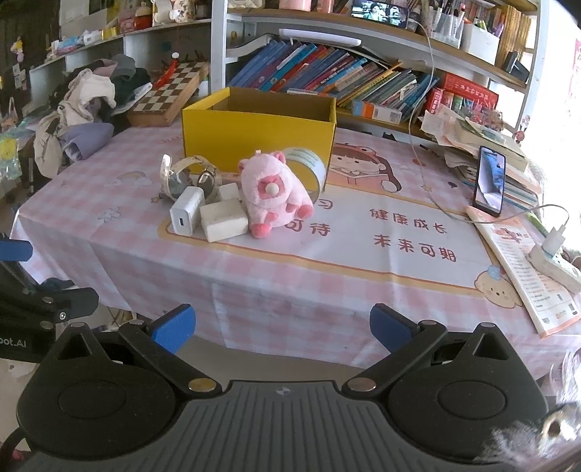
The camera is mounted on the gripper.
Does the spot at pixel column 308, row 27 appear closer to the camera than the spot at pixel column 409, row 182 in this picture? no
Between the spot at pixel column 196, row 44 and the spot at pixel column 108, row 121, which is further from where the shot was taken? spot at pixel column 196, row 44
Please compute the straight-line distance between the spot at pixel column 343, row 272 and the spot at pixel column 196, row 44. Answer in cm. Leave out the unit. 106.7
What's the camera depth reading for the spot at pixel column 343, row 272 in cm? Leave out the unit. 30.5
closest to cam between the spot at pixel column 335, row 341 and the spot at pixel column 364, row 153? spot at pixel column 335, row 341
